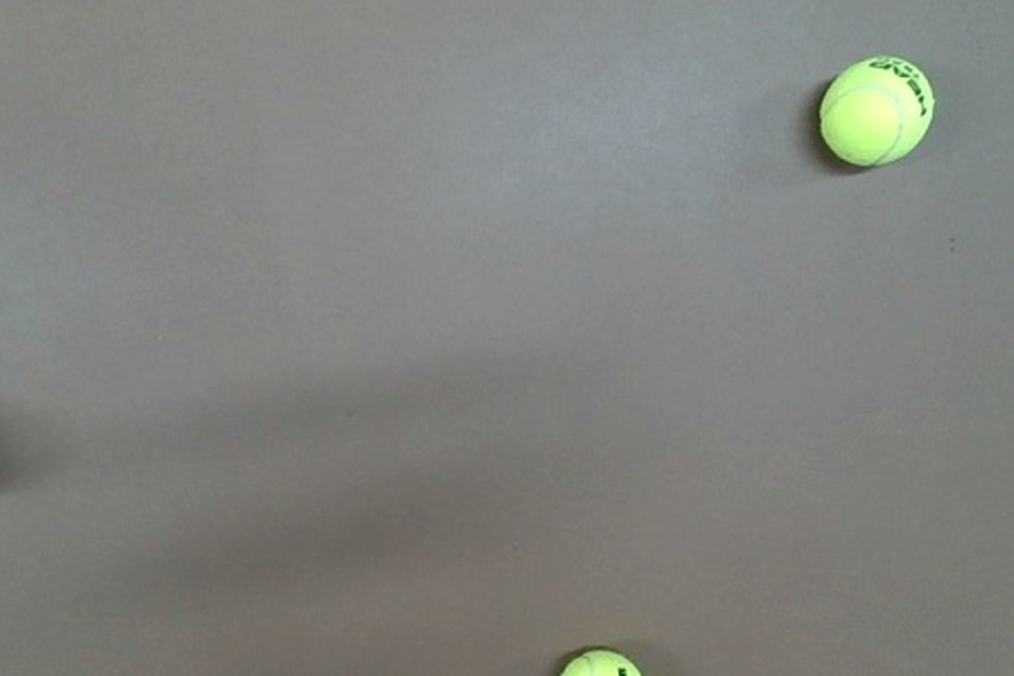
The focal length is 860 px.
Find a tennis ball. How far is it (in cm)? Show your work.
Position in the image: (880, 104)
Edges: (877, 58), (877, 164)
Span in pixels = 164 − 58 = 106 px
Physical span ≈ 6.5 cm
Depth = focal length × physical span / span in pixels = 860 × 6.5 / 106 = 52.7 cm
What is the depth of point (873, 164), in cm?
56.9
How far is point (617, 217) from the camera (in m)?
0.61
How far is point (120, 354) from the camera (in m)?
0.65
